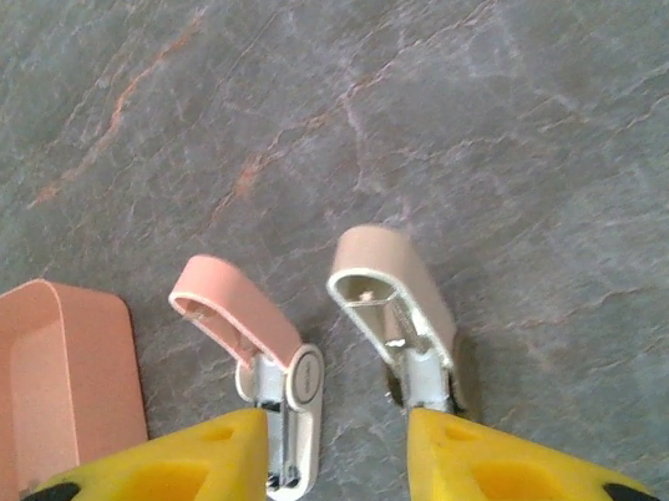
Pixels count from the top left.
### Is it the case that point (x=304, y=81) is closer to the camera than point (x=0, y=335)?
Yes.

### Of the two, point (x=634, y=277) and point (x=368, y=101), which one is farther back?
Point (x=368, y=101).

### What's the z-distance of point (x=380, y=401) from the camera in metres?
~0.194 m.

